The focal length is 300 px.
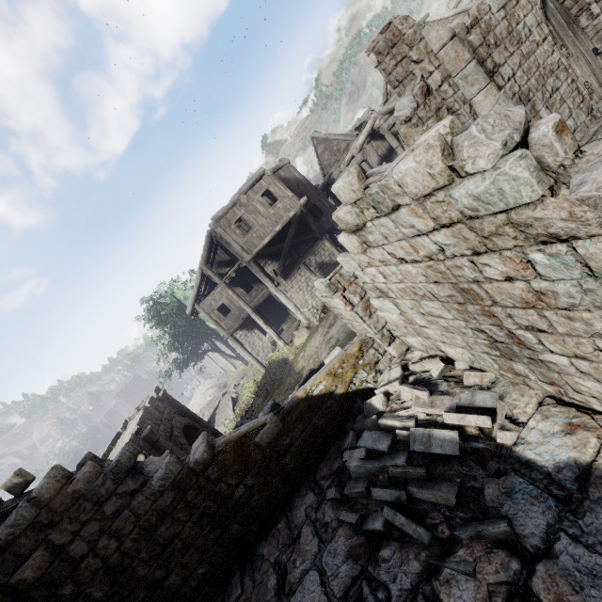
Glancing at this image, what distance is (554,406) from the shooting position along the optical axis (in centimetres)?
421

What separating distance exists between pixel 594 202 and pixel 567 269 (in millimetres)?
702

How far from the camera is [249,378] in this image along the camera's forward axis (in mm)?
26781

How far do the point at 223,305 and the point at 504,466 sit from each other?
81.9ft

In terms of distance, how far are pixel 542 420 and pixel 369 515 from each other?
3071 mm

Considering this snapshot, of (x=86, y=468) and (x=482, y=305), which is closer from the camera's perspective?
(x=482, y=305)

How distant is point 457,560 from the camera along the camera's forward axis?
3830 mm

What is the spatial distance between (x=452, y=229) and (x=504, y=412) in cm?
332

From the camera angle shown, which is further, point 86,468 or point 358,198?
point 86,468

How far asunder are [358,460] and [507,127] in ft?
17.7

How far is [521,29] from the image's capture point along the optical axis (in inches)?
322

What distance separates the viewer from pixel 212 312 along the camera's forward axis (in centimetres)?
2230

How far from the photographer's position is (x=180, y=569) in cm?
638

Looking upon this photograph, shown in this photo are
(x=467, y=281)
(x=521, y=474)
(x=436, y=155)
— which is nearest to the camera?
(x=436, y=155)

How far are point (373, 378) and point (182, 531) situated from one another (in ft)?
17.5

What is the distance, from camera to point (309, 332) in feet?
63.4

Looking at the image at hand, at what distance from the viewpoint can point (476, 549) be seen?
12.3 feet

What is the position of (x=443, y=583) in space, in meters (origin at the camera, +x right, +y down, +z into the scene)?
(1.78, 3.54, 3.77)

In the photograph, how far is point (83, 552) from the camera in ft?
19.4

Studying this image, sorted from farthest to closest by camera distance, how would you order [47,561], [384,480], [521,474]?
[47,561], [384,480], [521,474]

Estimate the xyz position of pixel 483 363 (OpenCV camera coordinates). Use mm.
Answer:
(3122, 1067, 5137)

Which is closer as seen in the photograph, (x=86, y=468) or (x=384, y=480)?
(x=384, y=480)

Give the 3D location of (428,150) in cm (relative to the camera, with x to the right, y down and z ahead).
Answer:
(107, -126, 252)
